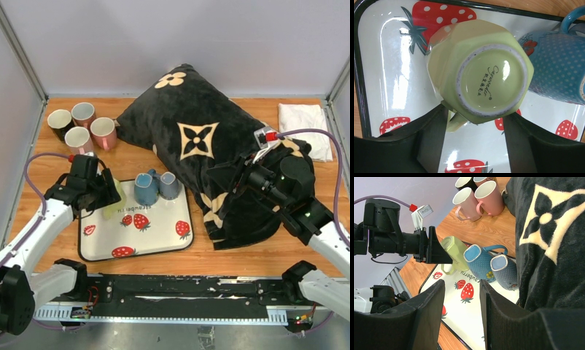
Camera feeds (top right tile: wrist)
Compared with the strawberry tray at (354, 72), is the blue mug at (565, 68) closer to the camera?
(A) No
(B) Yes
B
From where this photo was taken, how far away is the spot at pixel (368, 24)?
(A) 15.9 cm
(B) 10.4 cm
A
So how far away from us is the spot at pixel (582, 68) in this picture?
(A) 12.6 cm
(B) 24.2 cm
A
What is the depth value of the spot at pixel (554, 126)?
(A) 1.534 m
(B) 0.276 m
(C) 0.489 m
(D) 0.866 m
B
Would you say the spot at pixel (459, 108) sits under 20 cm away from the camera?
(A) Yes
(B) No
A
